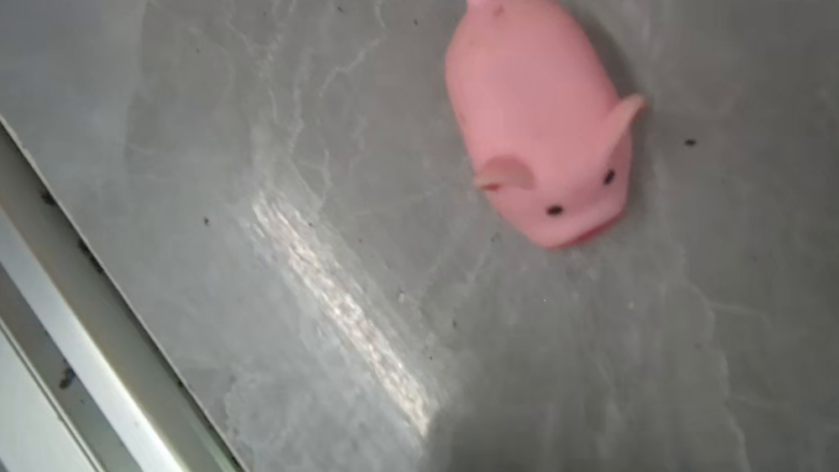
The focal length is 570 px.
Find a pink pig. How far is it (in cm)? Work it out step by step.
Location: (544, 122)
Edge pixels: (458, 27), (622, 213)
Size in the image = sqrt((622 - 458)^2 + (213 - 27)^2) = 248 px
Real size: about 4.4 cm
Distance = focal length * real size / size in the image = 570 * 4.4 / 248 = 10.1 cm
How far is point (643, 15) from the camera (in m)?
0.123
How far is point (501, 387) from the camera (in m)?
0.125
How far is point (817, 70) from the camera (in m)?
0.118
